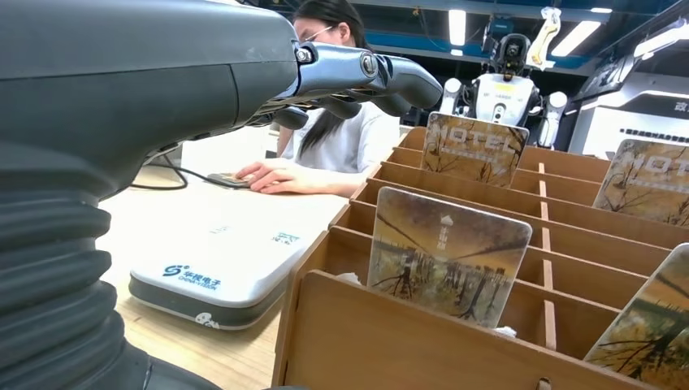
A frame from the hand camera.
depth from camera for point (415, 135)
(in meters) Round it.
0.27 m.
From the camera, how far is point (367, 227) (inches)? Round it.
8 in.
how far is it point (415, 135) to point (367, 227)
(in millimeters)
109 mm.
